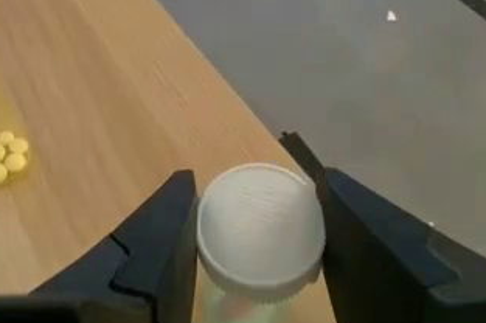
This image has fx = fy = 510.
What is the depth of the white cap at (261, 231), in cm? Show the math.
Real size ≈ 2.5 cm
Edges: (261, 163), (261, 302)
Size in pixels = 302 − 163 = 139 px
Distance = focal length × real size / size in pixels = 510 × 2.5 / 139 = 9.2 cm
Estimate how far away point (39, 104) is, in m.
0.193
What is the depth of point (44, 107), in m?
0.193
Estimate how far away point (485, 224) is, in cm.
120.1
